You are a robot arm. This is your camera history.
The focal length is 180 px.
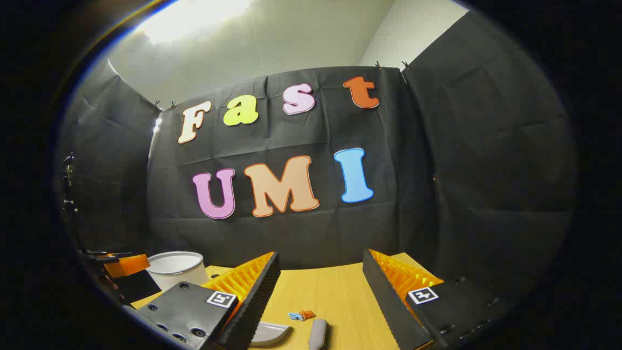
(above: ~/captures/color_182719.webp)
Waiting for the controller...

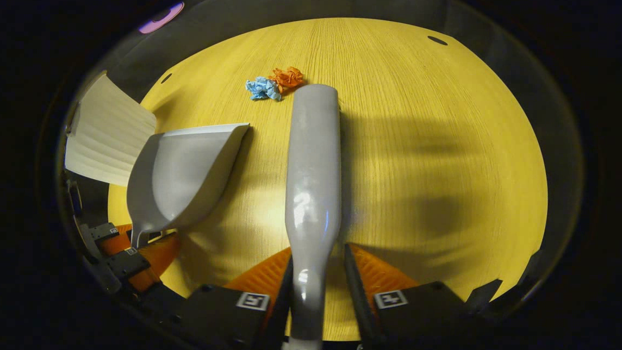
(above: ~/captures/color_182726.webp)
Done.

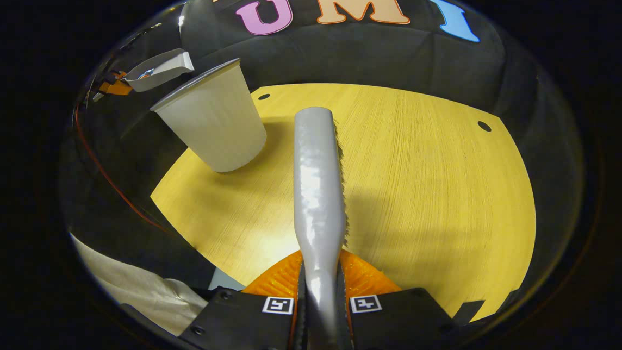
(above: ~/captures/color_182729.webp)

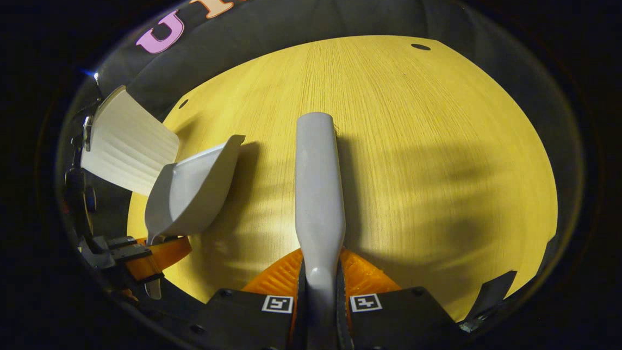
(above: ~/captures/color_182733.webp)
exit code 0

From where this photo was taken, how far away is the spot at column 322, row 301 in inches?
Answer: 3.3
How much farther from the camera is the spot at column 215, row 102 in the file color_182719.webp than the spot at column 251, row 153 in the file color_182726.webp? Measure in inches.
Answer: 31.6
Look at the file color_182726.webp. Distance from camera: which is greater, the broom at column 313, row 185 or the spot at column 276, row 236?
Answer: spot at column 276, row 236
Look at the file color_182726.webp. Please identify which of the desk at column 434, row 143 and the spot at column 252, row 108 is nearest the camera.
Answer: desk at column 434, row 143
